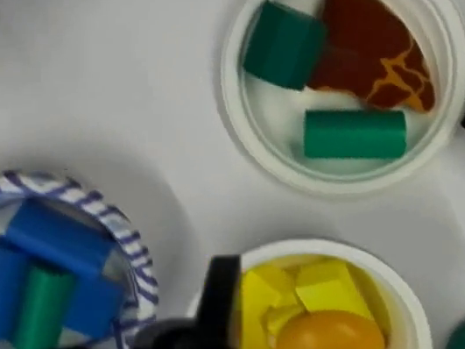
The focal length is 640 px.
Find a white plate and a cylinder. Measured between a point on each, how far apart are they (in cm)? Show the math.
White plate: at (348, 183), depth: about 41.6 cm
Cylinder: at (354, 134), depth: about 39.3 cm
Gap in the image plane: about 2.9 cm
Depth gap = 41.6 - 39.3 = 2.3 cm
Distance = sqrt(gap in the image plane^2 + depth gap^2) = sqrt(2.9^2 + 2.3^2) = 3.7 cm
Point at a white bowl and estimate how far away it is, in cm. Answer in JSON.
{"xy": [416, 327], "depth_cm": 39.3}
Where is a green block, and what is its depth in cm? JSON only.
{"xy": [43, 310], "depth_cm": 40.5}
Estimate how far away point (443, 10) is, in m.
0.389
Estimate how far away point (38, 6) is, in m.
0.379
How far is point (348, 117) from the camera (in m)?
0.395
